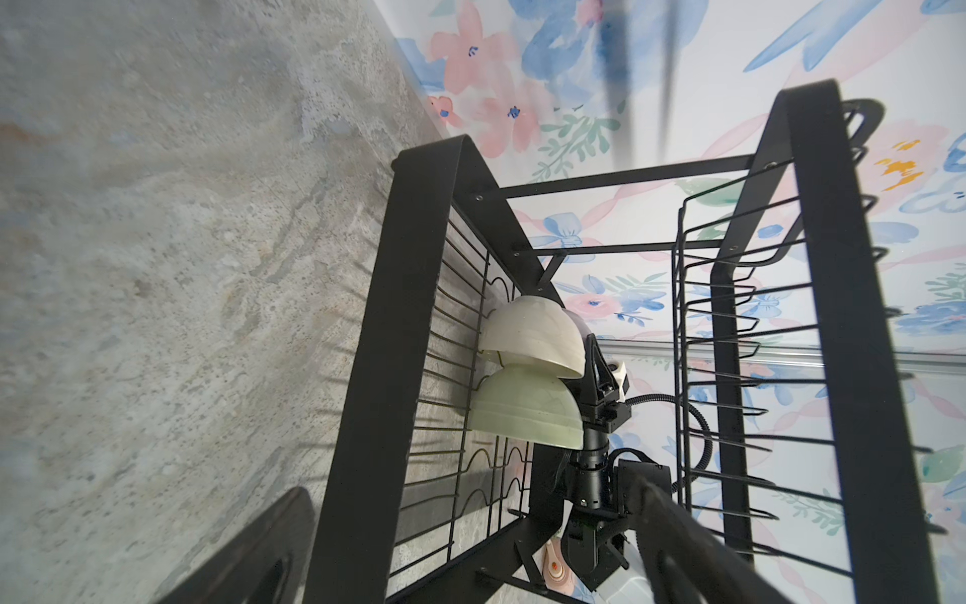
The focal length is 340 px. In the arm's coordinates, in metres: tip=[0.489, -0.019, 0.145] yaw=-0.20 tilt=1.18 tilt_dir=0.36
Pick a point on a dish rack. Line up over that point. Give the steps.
Dish rack: pixel (427, 282)
Spot straight below the gripper: (221, 435)
Gap right in the picture ≈ 0.065 m
Gap up in the picture ≈ 0.067 m
Picture right, in the arm's axes = (cos(yaw), sin(yaw)) = (cos(-0.20), sin(-0.20)) = (0.980, -0.199)
Picture up, in the arm's axes = (-sin(yaw), cos(yaw)) = (0.199, 0.980)
Move = gap right × picture right + gap up × picture up = 0.065 × (0.980, -0.199) + 0.067 × (0.199, 0.980) = (0.077, 0.053) m
Goal = tip + move = (0.489, -0.019) + (0.077, 0.053) = (0.566, 0.034) m
Length of the move = √(0.077² + 0.053²) = 0.093 m
Lined up to begin with (within 0.02 m)? 0.093 ≥ 0.02, so no
